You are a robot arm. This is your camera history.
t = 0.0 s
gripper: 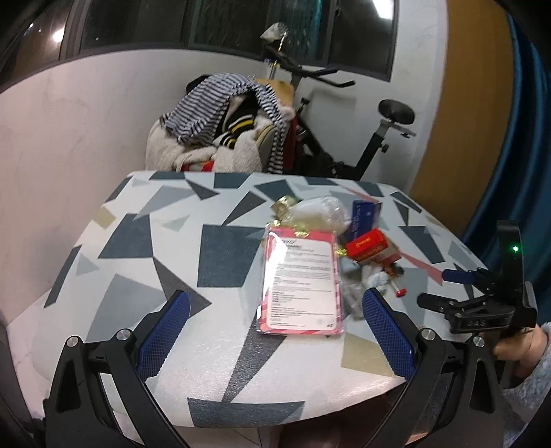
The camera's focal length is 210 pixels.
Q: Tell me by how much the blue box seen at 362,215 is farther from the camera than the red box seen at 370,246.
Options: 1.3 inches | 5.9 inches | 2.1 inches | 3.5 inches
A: 2.1 inches
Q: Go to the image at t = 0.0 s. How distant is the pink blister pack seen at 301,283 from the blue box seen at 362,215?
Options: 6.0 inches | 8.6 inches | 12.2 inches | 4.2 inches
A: 6.0 inches
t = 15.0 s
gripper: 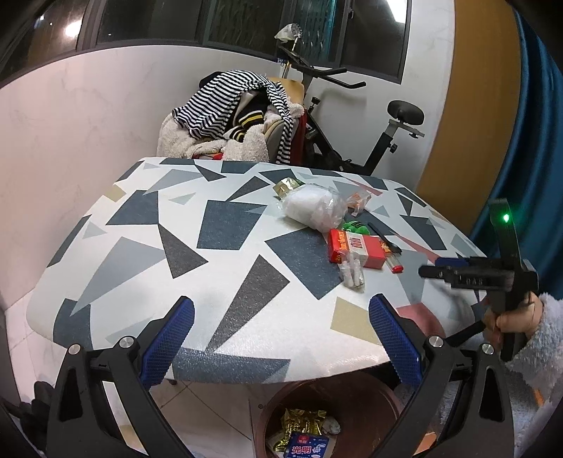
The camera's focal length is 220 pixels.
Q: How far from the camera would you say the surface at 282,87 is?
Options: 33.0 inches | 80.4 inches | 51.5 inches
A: 33.0 inches
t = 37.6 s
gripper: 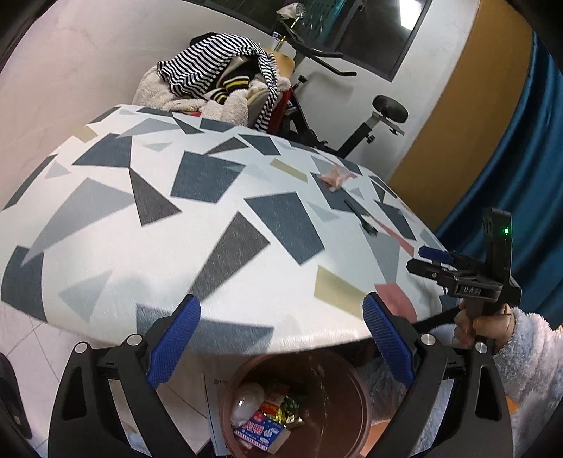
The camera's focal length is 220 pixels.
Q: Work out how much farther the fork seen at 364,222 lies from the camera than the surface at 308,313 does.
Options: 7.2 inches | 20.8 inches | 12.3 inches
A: 7.2 inches
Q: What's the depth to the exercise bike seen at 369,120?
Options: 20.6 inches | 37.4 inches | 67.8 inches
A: 37.4 inches
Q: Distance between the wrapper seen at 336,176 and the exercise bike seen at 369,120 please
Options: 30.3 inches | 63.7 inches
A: 30.3 inches
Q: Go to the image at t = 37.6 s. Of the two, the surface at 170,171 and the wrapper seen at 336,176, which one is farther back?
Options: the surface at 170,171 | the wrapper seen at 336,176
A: the wrapper seen at 336,176
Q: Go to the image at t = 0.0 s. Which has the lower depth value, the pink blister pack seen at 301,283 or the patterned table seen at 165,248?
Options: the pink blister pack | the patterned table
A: the pink blister pack
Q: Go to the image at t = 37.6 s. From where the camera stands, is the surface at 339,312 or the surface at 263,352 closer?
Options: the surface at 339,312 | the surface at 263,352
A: the surface at 263,352
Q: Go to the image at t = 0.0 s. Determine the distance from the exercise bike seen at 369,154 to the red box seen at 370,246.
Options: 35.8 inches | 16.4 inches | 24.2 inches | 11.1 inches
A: 35.8 inches
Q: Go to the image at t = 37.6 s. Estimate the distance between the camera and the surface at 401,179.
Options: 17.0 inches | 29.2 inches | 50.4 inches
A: 29.2 inches
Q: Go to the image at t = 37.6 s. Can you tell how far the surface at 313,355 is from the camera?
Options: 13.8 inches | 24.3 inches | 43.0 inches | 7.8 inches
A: 13.8 inches
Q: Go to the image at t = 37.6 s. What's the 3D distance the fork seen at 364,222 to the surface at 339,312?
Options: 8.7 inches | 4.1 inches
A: 8.7 inches
